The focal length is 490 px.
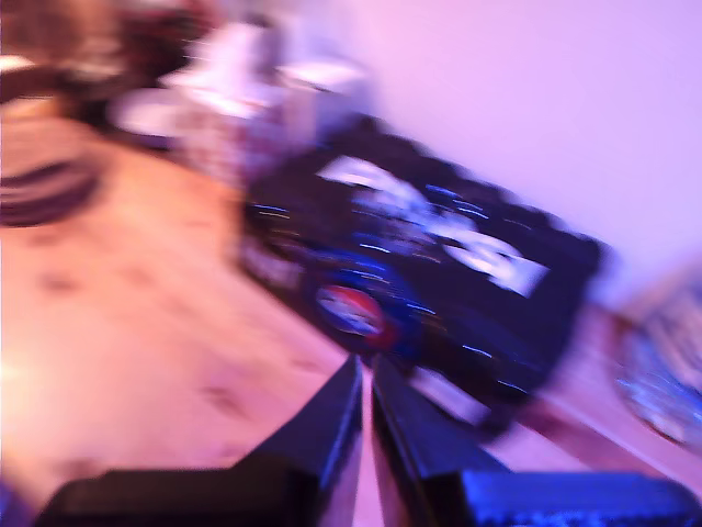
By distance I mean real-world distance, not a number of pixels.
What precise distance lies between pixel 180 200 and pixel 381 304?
0.356 metres

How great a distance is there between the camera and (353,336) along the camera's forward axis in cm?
52.7

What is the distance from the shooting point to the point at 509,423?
1.572 ft

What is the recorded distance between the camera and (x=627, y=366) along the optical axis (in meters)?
0.578

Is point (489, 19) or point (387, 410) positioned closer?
point (387, 410)

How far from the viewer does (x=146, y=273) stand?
0.594 metres

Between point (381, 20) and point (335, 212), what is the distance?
0.273m

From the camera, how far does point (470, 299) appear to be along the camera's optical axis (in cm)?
48.9

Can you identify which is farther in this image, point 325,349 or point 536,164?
point 536,164

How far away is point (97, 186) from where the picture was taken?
674mm

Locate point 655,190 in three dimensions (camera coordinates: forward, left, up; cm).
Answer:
(54.2, -32.2, 8.2)

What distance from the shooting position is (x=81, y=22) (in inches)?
32.17

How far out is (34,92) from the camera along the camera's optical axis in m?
0.795

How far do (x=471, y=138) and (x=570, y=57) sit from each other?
0.153 m

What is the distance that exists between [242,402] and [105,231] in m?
0.295

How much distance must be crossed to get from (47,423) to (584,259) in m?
0.569

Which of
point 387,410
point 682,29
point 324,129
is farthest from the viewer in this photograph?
point 324,129

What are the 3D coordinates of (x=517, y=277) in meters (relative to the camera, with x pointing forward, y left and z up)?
(0.518, -0.165, -0.011)

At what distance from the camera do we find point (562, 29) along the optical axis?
510 millimetres

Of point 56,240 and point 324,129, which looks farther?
point 324,129

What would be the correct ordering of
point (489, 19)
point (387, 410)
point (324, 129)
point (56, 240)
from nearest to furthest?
1. point (387, 410)
2. point (489, 19)
3. point (56, 240)
4. point (324, 129)

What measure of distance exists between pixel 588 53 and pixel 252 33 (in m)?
0.390

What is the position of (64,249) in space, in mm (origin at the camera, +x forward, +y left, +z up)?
(597, 352, 20)
